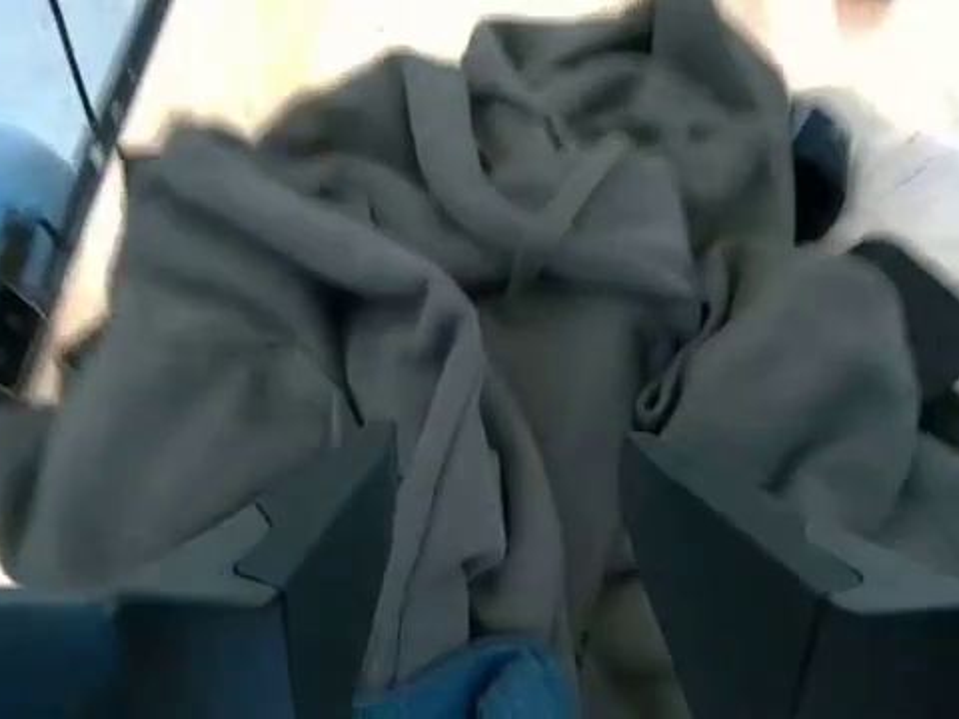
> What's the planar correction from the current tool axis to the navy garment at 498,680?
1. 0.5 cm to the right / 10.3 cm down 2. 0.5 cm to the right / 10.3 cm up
1.
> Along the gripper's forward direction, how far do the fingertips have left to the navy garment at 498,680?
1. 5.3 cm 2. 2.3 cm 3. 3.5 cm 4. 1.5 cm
1.
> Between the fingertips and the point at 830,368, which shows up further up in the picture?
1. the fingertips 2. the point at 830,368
2.
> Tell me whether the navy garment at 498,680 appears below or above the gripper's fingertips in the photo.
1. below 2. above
1.
